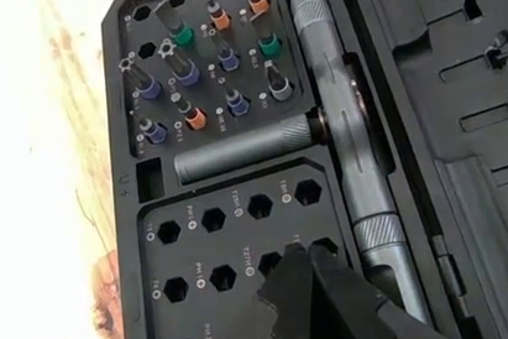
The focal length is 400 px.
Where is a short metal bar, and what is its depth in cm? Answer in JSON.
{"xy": [244, 147], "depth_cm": 11.6}
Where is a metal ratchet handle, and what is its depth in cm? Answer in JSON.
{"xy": [356, 140], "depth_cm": 11.0}
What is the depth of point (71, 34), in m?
0.18
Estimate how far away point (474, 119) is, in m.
0.11
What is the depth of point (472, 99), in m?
0.11
